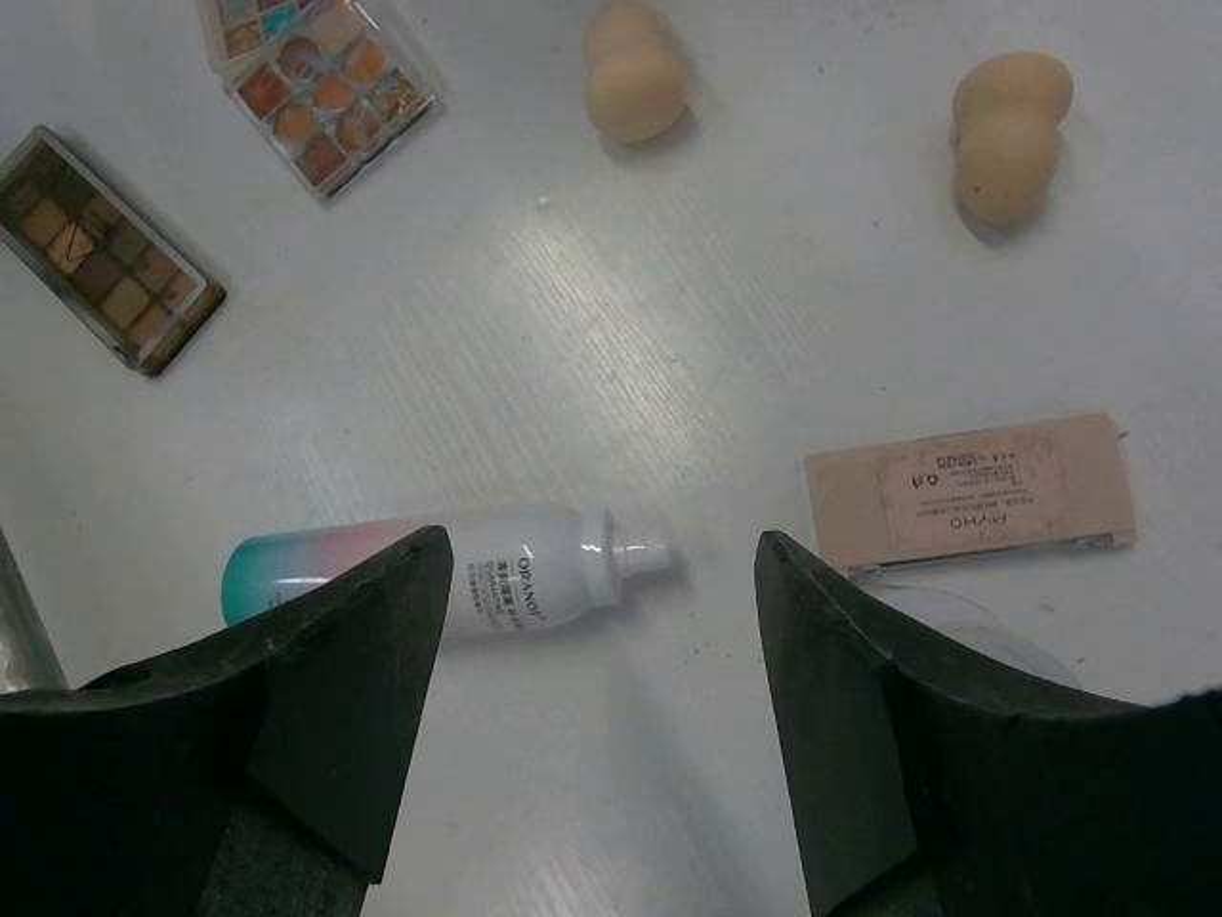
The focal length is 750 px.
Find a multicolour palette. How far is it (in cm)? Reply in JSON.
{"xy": [121, 276], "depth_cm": 33.1}
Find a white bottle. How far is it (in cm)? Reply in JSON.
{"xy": [531, 564], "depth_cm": 24.4}
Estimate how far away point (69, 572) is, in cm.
31.9
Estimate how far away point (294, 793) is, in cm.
8.4
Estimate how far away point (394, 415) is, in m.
0.307
